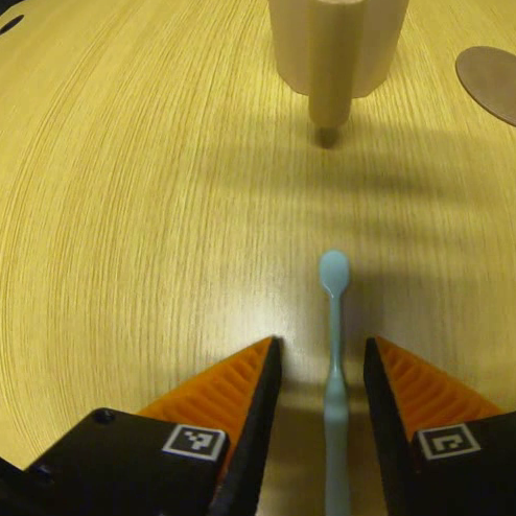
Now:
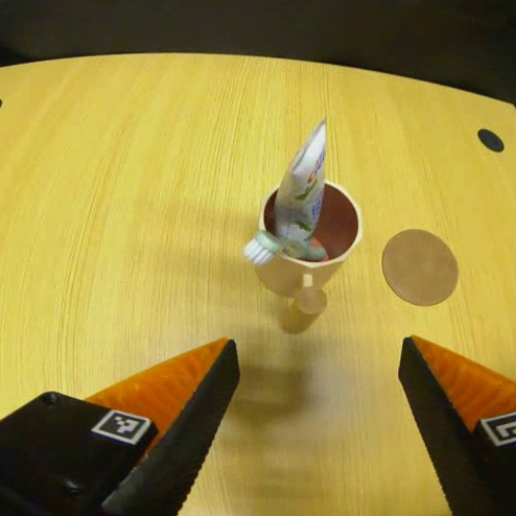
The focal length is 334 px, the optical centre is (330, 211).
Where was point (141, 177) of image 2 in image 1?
[153, 19]
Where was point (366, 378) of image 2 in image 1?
[448, 215]
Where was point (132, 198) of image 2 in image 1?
[138, 35]
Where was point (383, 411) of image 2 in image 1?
[482, 281]
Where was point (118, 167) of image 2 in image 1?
[131, 19]
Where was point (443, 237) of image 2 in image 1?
out of view
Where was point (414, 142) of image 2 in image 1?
out of view
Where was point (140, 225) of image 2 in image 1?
[140, 51]
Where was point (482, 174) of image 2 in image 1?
out of view
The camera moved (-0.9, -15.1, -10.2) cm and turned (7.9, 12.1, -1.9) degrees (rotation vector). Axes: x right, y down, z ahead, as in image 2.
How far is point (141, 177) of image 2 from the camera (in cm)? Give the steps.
Match in image 1: (153, 19)
Lens distortion: too large to triangulate
Estimated depth ≈ 34.2 cm
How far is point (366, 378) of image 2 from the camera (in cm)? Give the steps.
Match in image 1: (448, 215)
Lens distortion: too large to triangulate
Estimated depth ≈ 27.9 cm
